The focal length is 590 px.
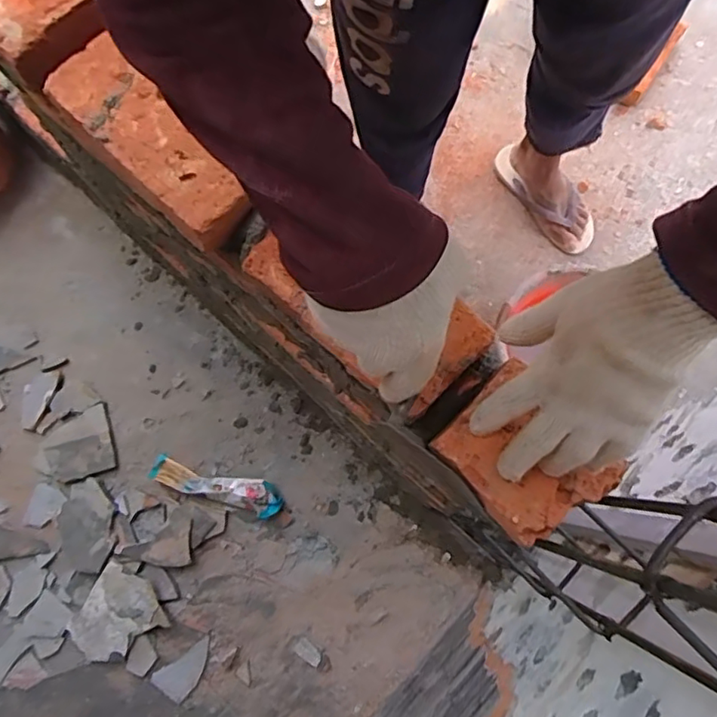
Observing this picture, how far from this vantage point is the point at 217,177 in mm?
490

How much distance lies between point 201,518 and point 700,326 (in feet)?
2.879

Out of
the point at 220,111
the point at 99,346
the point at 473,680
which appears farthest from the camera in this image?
the point at 99,346

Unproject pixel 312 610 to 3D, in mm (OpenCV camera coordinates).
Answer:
(-78, 429, 998)

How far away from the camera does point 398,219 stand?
0.295m

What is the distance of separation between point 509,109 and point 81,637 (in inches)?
50.07

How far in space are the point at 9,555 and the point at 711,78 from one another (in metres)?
1.653

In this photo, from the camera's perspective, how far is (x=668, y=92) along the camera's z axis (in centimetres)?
123.6

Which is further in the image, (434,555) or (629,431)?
(434,555)

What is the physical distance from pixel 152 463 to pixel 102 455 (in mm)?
88

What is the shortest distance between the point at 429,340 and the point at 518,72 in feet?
3.675

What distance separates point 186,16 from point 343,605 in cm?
94.2

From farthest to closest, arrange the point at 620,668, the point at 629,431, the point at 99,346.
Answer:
the point at 99,346, the point at 620,668, the point at 629,431

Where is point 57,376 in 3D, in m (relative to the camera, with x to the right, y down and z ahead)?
(-0.549, 0.034, 1.072)

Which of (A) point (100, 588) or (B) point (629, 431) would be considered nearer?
(B) point (629, 431)

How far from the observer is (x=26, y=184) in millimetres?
1145

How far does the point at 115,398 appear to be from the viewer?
1074mm

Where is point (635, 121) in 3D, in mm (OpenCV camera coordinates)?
(578, -496, 1228)

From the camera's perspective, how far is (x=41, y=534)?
3.341ft

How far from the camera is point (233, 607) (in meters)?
0.992

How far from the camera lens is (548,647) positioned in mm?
685

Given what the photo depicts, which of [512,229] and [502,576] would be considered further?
[512,229]

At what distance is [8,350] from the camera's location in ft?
3.566
